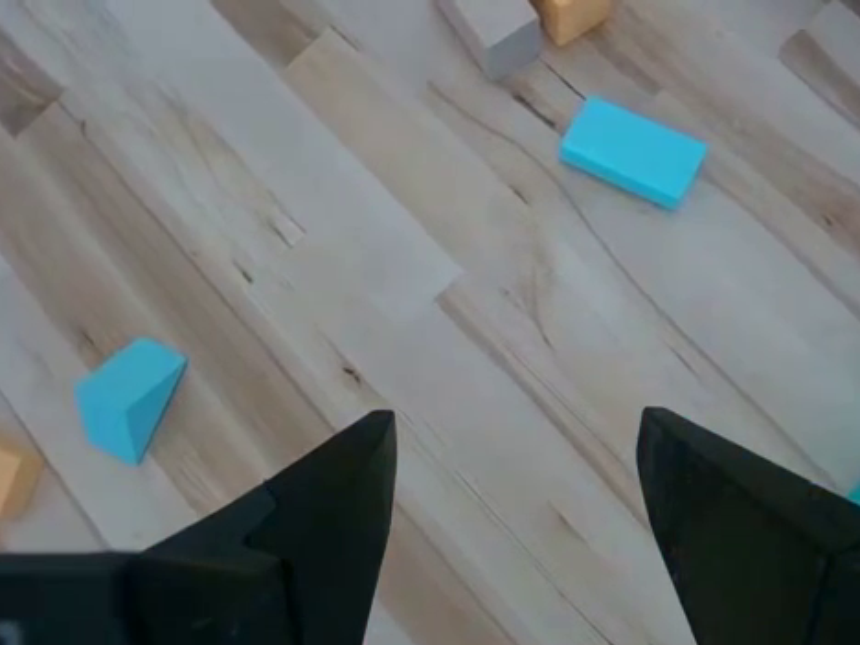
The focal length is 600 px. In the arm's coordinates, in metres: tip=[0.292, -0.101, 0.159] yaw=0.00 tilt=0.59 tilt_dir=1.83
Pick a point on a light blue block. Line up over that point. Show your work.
Light blue block: pixel (631, 151)
Going straight down, the gripper lands at: (546, 450)
Error right in the picture ≈ 0.042 m
Error up in the picture ≈ 0.133 m
Picture right, in the arm's axes = (cos(yaw), sin(yaw)) = (cos(0.00), sin(0.00)) = (1.000, 0.000)
Picture up, in the arm's axes = (-sin(yaw), cos(yaw)) = (0.000, 1.000)
Move = error right × picture right + error up × picture up = 0.042 × (1.000, 0.000) + 0.133 × (0.000, 1.000) = (0.042, 0.133) m
New position = tip + move = (0.292, -0.101) + (0.042, 0.133) = (0.334, 0.032) m
Distance to move = √(0.042² + 0.133²) = 0.139 m
Already lined up (within 0.02 m)? 0.139 ≥ 0.02, so no
